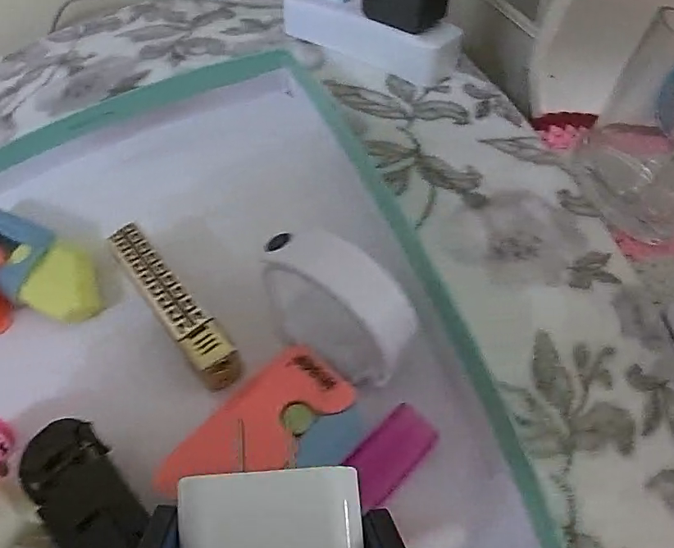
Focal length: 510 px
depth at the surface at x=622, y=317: 0.213 m
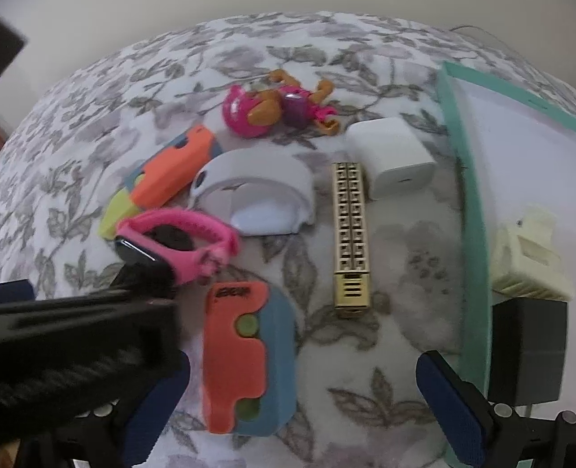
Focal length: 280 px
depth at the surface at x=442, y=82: 0.181 m
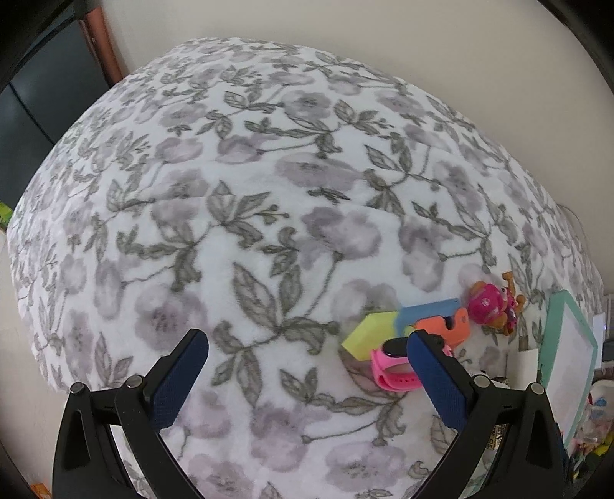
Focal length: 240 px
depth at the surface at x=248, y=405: 0.153 m
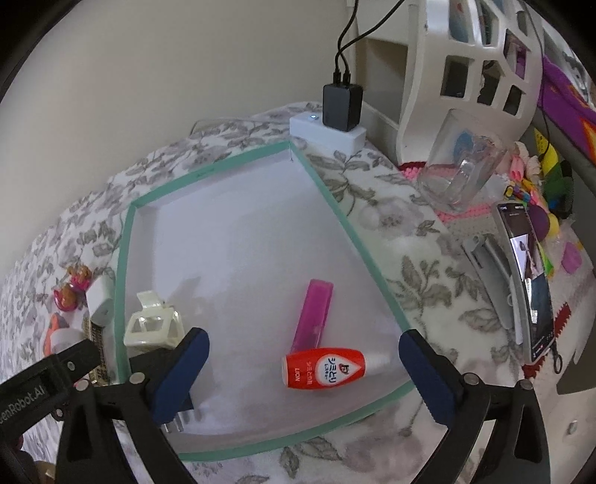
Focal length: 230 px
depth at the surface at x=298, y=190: 0.256 m
